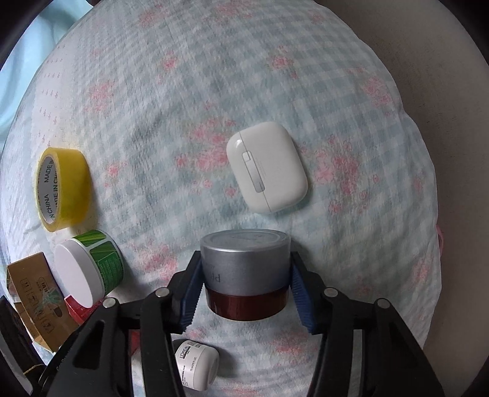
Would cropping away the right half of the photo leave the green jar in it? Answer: yes
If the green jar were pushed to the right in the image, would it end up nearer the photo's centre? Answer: yes
